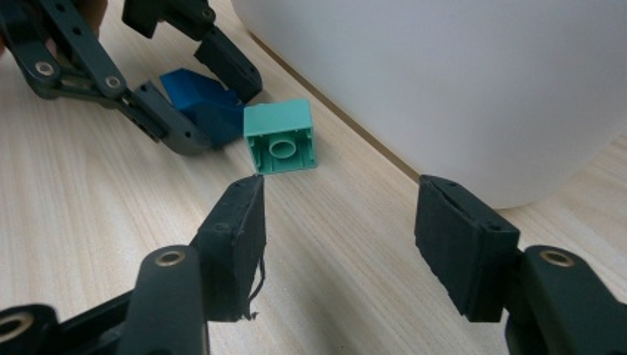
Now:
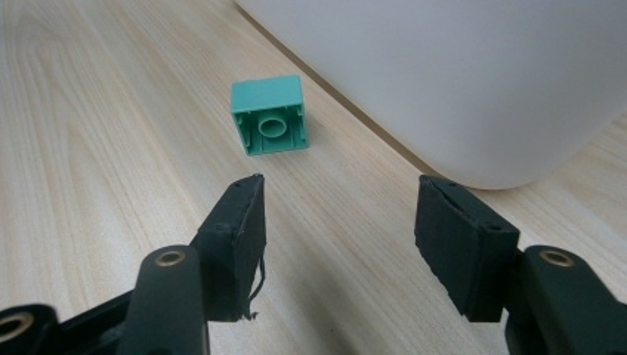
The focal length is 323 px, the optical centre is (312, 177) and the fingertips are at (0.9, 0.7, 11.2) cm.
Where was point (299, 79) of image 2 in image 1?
[308, 103]
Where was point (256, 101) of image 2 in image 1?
[268, 125]
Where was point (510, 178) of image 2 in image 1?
[513, 196]
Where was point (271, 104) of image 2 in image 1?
[282, 128]
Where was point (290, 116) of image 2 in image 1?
[300, 138]
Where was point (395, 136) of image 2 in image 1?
[400, 156]
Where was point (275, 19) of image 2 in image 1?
[285, 45]
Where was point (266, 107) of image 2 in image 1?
[277, 131]
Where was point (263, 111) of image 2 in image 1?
[275, 134]
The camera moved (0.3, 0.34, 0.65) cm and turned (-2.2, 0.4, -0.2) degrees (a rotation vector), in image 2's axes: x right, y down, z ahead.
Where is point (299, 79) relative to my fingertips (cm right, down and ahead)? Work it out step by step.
In image 1: (308, 103)
Lens distortion: small
With the camera's turn undone = (308, 103) rotated by (2.2, -0.4, 0.2) degrees = (306, 90)
Parallax in y = 90 − 79 = 11 px
Pixels from centre = 90 − 177 = -87 px
Depth = (focal length × move down − pixels from centre × move ahead) ÷ parallax = (323 × 0.34 − (-87) × 0.65) ÷ 11 = (109.82 − (-56.55)) ÷ 11 = 166.37 ÷ 11 = 15.1 cm
Right of the camera = (x − centre x) × depth ÷ focal length = (299 − 312) × 15.1 ÷ 323 = -0.6 cm
Down from the camera = (y − centre y) × depth ÷ focal length = (79 − 177) × 15.1 ÷ 323 = -4.6 cm
Offset = (right, down, depth) − fingertips = (-0.6, -4.6, 15.1) − (0.9, 0.7, 11.2) = (-1.5, -5.3, 3.9) cm
Would closing now pinch that exact spot? no
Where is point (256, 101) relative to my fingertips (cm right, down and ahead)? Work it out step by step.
In image 1: (268, 125)
Lens distortion: small, but the parallax is too slight for a reliable depth
Estimated depth ≈ 14.0 cm
Right of the camera = (x − centre x) × depth ÷ focal length = (256 − 312) × 14.0 ÷ 323 = -2.4 cm
Down from the camera = (y − centre y) × depth ÷ focal length = (101 − 177) × 14.0 ÷ 323 = -3.3 cm
Offset = (right, down, depth) − fingertips = (-2.4, -3.3, 14.0) − (0.9, 0.7, 11.2) = (-3.3, -4.0, 2.8) cm
Would closing now pinch that exact spot? no
